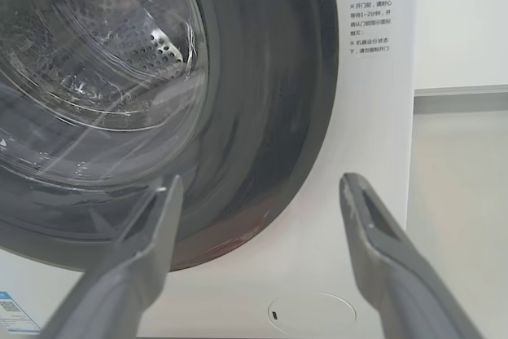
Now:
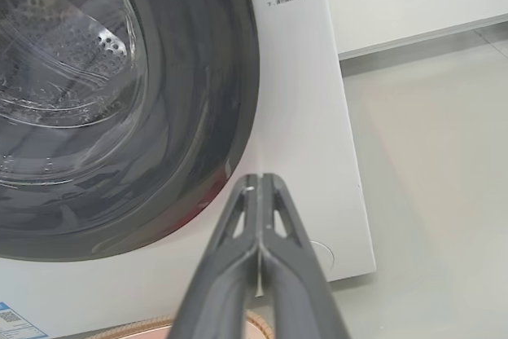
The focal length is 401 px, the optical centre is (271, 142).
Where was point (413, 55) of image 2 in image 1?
[465, 106]
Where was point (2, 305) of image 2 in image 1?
[5, 294]
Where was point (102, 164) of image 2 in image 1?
[136, 179]
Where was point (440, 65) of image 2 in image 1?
[493, 122]
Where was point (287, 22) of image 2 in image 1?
[368, 73]
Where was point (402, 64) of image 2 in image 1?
[452, 113]
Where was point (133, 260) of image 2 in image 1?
hidden
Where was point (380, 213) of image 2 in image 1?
hidden
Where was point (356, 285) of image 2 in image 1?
out of view
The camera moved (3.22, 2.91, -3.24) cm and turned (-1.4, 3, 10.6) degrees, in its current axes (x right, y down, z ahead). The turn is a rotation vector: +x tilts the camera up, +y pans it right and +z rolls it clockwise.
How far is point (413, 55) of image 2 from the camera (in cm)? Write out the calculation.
Same point in image 1: (465, 106)
Lens distortion: small
With the camera's turn undone = (465, 106) rotated by (1.4, -3, -10.6) degrees = (430, 65)
Parallax in x = 430 - 413 = 17 px
Pixels from centre = 430 - 271 = 159 px
Depth = (focal length * move right - pixels from centre * move ahead) / parallax = (401 * 3.22 - 159 * (-3.24)) / 17 = (1291.22 - (-515.16)) / 17 = 1806.38 / 17 = 106.3 cm
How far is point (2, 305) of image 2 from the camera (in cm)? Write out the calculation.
Same point in image 1: (5, 294)
Lens distortion: small
With the camera's turn undone = (5, 294) rotated by (1.4, -3, -10.6) degrees = (10, 337)
Parallax in y = 337 - 305 = 32 px
Pixels from centre = 337 - 142 = 195 px
Depth = (focal length * move down - pixels from centre * move ahead) / parallax = (401 * 2.91 - 195 * (-3.24)) / 32 = (1166.91 - (-631.8)) / 32 = 1798.71 / 32 = 56.2 cm
